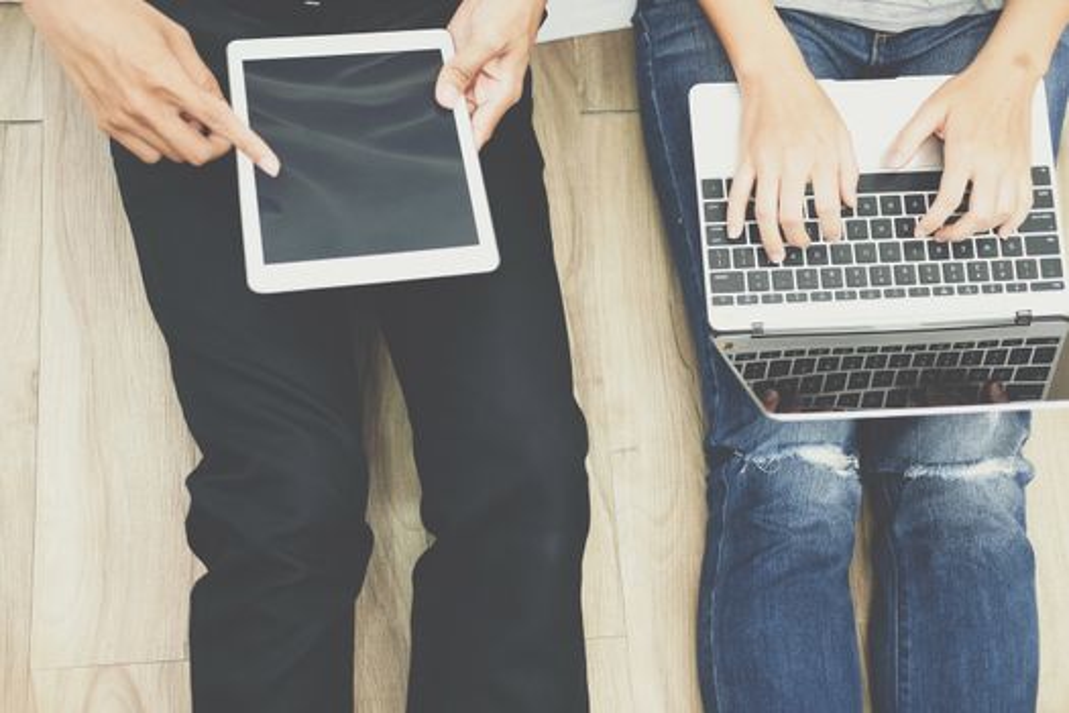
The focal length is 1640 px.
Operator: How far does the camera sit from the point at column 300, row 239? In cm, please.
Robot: 116.7 centimeters or so.
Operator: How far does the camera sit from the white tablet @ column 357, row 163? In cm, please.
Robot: 120.6 centimeters or so.
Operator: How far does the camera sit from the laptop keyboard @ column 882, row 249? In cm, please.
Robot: 133.7 centimeters or so.
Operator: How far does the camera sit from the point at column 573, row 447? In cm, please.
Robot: 129.7 centimeters or so.
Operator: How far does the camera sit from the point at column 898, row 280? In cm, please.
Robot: 133.3 centimeters or so.
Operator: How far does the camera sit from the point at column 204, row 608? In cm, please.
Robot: 126.0 centimeters or so.
